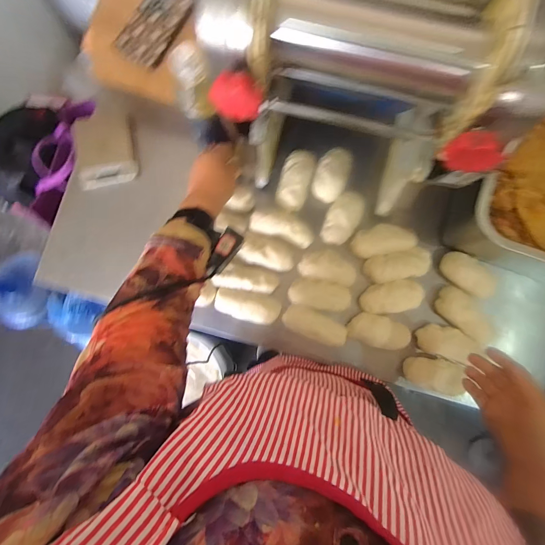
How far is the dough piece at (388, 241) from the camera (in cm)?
56.1
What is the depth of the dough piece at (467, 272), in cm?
54.4
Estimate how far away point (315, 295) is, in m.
0.538
